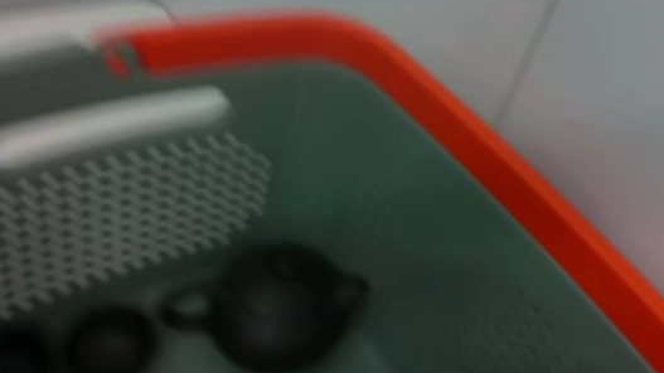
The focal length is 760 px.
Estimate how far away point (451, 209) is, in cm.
36.5
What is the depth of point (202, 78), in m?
0.36
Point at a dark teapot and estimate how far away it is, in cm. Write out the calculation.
Location: (281, 306)
Opposite edges: (232, 358), (294, 246)
Apparent size = √((294 - 232)² + (358 - 246)²) = 128 px
True size ≈ 6.8 cm
Depth = focal length × true size / apparent size = 760 × 6.8 / 128 = 40.4 cm
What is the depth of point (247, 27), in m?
0.36
